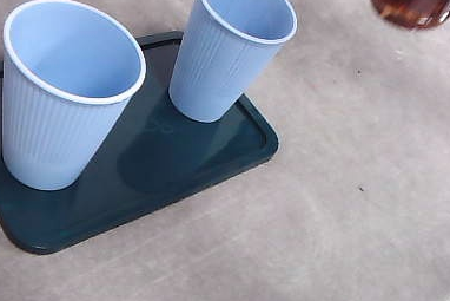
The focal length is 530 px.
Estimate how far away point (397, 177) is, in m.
0.56
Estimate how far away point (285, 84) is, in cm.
57.0
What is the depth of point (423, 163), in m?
0.59
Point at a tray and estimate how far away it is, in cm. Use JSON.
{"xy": [158, 158], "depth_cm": 44.0}
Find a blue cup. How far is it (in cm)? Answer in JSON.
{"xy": [239, 36], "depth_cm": 39.1}
